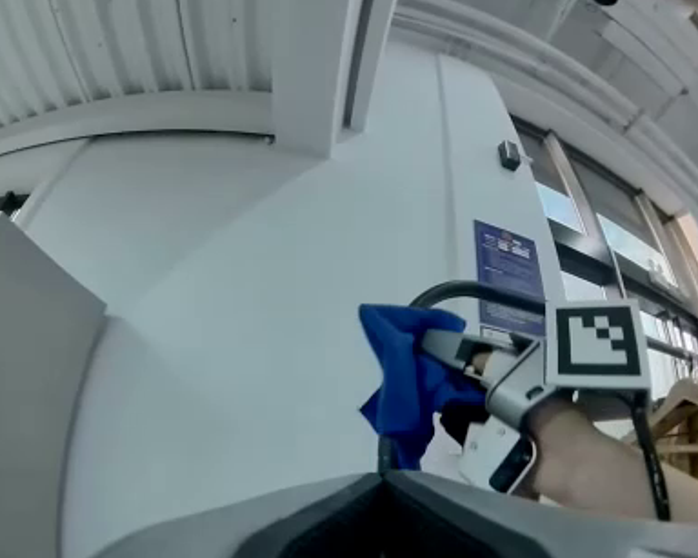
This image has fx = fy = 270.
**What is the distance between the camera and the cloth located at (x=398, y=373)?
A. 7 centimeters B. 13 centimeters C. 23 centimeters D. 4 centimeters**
C. 23 centimeters

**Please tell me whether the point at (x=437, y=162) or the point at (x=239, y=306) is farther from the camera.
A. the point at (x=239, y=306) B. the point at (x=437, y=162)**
B. the point at (x=437, y=162)

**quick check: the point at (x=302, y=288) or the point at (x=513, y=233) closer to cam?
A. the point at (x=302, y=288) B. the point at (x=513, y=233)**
A. the point at (x=302, y=288)

